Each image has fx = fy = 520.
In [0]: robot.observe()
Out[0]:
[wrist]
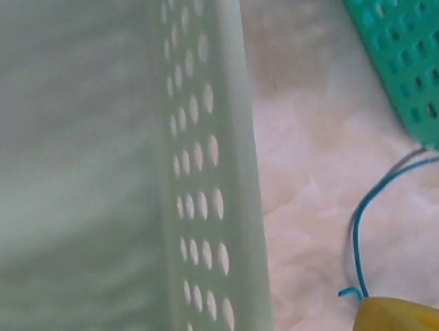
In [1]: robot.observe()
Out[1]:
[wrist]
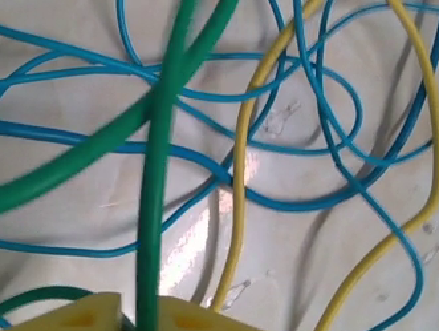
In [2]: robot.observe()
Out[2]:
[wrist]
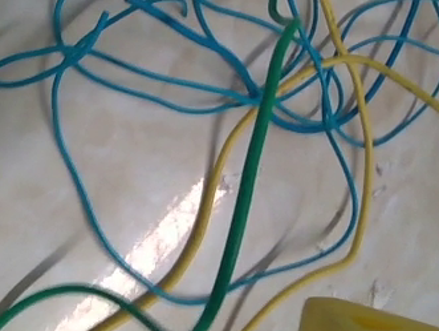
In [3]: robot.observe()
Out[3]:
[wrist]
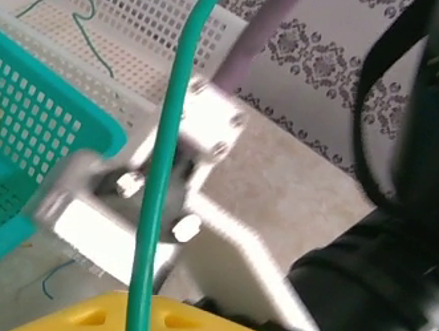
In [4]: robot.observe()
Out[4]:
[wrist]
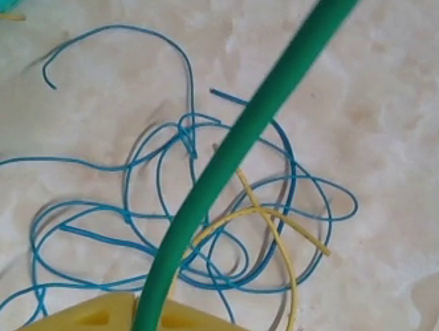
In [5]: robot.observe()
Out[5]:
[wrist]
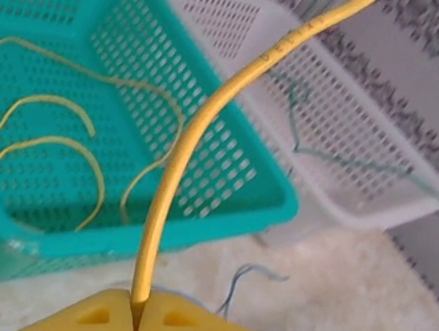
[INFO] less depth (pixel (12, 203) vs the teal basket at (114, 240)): teal basket at (114, 240)
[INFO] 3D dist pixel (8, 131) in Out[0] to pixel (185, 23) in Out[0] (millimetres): 83
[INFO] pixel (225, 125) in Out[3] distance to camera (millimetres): 134
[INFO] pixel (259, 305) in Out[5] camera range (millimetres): 483
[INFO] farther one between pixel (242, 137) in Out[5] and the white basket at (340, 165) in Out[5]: white basket at (340, 165) in Out[5]
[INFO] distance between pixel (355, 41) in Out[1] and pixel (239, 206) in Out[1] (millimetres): 68
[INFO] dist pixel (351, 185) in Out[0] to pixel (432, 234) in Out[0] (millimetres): 40
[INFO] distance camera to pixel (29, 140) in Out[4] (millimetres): 288
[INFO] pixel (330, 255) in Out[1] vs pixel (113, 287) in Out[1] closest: pixel (113, 287) in Out[1]
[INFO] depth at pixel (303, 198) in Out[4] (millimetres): 349
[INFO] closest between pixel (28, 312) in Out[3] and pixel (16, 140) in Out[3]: pixel (28, 312) in Out[3]
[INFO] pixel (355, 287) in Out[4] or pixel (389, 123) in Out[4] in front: pixel (355, 287) in Out[4]
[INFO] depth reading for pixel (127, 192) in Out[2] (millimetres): 175
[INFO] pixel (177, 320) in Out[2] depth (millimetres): 189
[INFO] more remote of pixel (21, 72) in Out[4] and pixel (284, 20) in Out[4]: pixel (284, 20) in Out[4]
